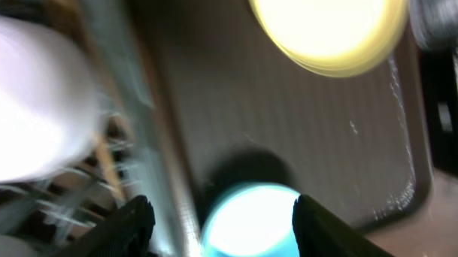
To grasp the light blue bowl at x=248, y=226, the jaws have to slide right.
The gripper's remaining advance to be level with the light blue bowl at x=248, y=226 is 12.0 centimeters.
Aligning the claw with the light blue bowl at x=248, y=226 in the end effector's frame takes 3.3 centimeters to the right and 15.0 centimeters down.
